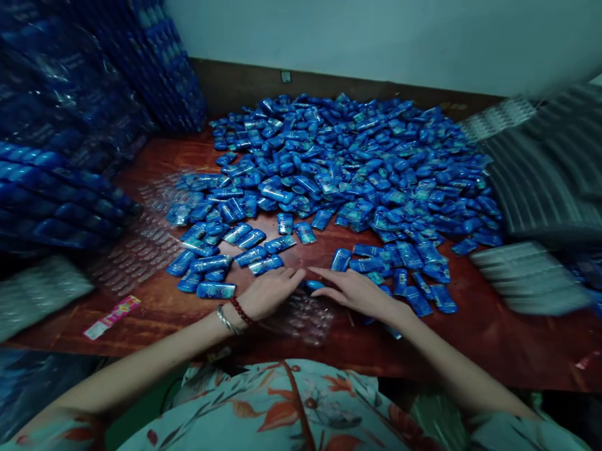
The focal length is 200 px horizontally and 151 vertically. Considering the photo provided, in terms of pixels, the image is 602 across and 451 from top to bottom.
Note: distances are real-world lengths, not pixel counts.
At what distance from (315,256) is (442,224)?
13.16 inches

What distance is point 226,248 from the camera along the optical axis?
1.461 feet

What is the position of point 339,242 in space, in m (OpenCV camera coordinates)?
(0.091, 0.055, 0.472)

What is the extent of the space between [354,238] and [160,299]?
1.450ft

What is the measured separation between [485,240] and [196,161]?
830mm

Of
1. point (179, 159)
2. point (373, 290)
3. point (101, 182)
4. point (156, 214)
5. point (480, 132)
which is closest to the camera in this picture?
point (373, 290)

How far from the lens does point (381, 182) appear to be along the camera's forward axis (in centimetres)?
48.1

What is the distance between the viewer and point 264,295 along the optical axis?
0.293 m

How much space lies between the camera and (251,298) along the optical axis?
29.1 cm

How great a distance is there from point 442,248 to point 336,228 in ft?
0.881

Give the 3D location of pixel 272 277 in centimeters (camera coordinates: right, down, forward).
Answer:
(-4.6, 11.1, 31.7)

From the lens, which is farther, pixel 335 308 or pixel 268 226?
pixel 268 226

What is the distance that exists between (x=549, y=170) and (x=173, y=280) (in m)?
0.845

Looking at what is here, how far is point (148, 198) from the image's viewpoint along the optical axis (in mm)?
485

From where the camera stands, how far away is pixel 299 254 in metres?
0.451

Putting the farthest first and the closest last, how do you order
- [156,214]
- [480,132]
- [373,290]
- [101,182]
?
[480,132], [156,214], [101,182], [373,290]

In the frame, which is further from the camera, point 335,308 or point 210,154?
point 210,154

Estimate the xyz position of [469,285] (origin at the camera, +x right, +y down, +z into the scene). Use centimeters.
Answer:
(38.0, 17.9, 45.8)

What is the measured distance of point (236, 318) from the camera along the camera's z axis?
26.9 centimetres

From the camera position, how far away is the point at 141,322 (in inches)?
13.95

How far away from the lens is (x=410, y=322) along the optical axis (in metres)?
0.276

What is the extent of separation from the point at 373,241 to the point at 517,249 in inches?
11.45

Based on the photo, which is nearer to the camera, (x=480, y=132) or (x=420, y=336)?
(x=420, y=336)
